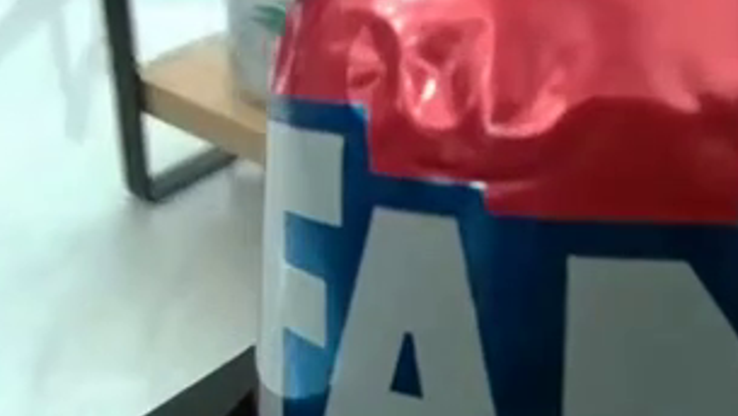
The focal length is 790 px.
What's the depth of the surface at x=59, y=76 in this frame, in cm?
37.6 cm
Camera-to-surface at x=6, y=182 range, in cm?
30.0 cm
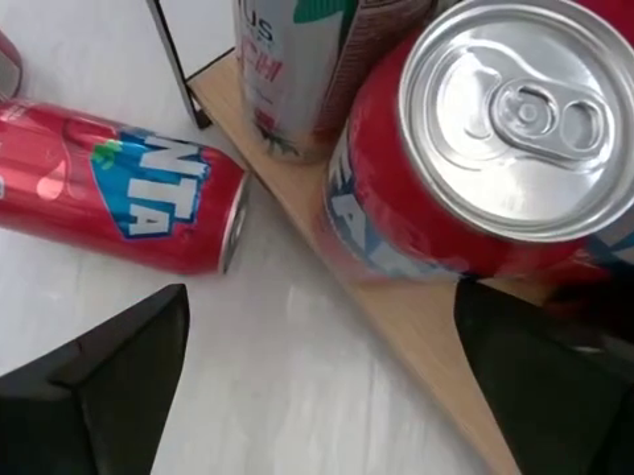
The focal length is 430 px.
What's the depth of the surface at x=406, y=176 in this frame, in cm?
9.2 cm
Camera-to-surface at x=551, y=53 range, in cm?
9.5 cm
